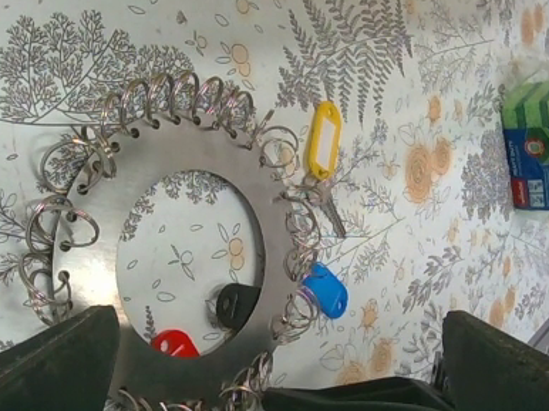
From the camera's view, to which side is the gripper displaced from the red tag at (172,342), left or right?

right

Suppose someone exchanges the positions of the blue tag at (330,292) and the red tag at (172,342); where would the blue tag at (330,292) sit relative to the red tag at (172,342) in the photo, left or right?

left

